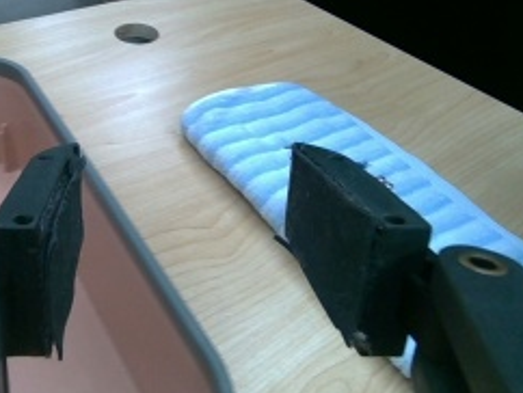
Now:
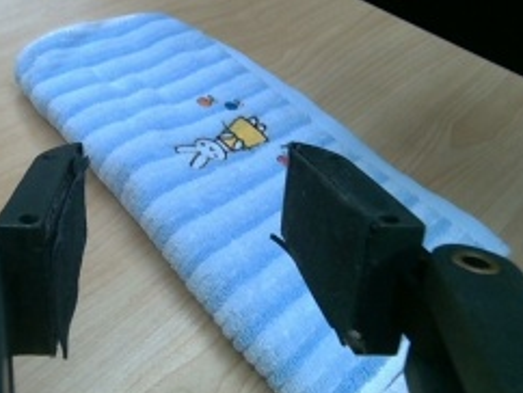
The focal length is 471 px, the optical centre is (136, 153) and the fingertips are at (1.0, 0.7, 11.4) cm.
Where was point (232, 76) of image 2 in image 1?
[359, 141]
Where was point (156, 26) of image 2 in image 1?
[293, 95]
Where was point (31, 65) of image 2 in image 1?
[198, 119]
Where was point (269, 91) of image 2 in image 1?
[392, 156]
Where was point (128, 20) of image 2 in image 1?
[270, 88]
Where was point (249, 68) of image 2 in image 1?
[372, 134]
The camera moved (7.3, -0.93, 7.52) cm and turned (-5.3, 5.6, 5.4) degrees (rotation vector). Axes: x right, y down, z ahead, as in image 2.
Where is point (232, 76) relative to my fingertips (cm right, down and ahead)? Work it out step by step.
Same point in image 1: (359, 141)
Lens distortion: small
Corrected for the turn = (359, 141) rotated by (5.3, -5.6, -5.4) degrees = (303, 80)
Disparity in x = 303 - 232 = 71 px
Pixels from centre = 303 - 136 = 167 px
Depth = (focal length · move right - pixels from centre · move ahead) / disparity = (471 · 7.3 - 167 · 7.52) / 71 = (3438.3 - 1255.84) / 71 = 2182.46 / 71 = 30.7 cm
Right of the camera = (x - centre x) · depth / focal length = (232 - 136) · 30.7 / 471 = 6.3 cm
Down from the camera = (y - centre y) · depth / focal length = (76 - 153) · 30.7 / 471 = -5.0 cm
From the fingertips = (right, down, depth) - fingertips = (6.3, -5.0, 30.7) - (1.0, 0.7, 11.4) = (5.3, -5.7, 19.3) cm
Between the fingers? no
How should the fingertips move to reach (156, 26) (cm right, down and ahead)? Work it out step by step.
Same point in image 1: (293, 95)
Lens distortion: small
Corrected for the turn = (293, 95) rotated by (5.3, -5.6, -5.4) degrees = (237, 40)
Disparity in x = 237 - 156 = 81 px
Pixels from centre = 237 - 136 = 101 px
Depth = (focal length · move right - pixels from centre · move ahead) / disparity = (471 · 7.3 - 101 · 7.52) / 81 = (3438.3 - 759.52) / 81 = 2678.78 / 81 = 33.1 cm
Right of the camera = (x - centre x) · depth / focal length = (156 - 136) · 33.1 / 471 = 1.4 cm
Down from the camera = (y - centre y) · depth / focal length = (26 - 153) · 33.1 / 471 = -8.9 cm
From the fingertips = (right, down, depth) - fingertips = (1.4, -8.9, 33.1) - (1.0, 0.7, 11.4) = (0.4, -9.6, 21.7) cm
Between the fingers? no
